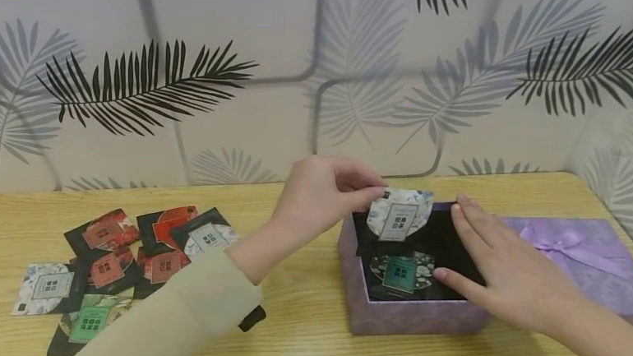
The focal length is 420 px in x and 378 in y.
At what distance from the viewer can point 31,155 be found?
0.573m

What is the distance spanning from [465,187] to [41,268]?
633 millimetres

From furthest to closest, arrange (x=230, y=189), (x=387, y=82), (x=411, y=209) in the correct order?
(x=230, y=189), (x=387, y=82), (x=411, y=209)

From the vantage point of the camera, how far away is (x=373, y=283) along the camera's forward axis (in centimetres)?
55.5

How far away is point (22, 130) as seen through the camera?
1.774 feet

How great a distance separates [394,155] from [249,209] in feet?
0.780

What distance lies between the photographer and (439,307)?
1.480ft

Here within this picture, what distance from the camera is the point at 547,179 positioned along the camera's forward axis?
0.721 meters

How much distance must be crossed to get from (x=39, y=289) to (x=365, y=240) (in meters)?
0.418

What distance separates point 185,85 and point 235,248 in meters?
0.281

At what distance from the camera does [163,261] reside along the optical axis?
54.5cm

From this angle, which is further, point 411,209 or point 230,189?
point 230,189

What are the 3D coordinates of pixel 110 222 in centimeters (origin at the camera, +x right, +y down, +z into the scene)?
(-29.9, 7.1, 58.3)

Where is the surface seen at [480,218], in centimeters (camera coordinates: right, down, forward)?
(18.4, 5.2, 51.4)

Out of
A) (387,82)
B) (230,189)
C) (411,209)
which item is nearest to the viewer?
(411,209)

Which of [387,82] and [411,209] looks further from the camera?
[387,82]

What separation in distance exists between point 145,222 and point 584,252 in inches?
22.74

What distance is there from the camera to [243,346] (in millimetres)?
484

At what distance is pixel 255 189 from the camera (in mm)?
665

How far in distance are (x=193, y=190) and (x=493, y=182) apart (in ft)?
1.540

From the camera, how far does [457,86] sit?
593mm

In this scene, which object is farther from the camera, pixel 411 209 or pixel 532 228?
pixel 532 228

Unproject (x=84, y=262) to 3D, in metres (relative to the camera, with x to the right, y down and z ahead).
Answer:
(-0.311, 0.126, 0.533)
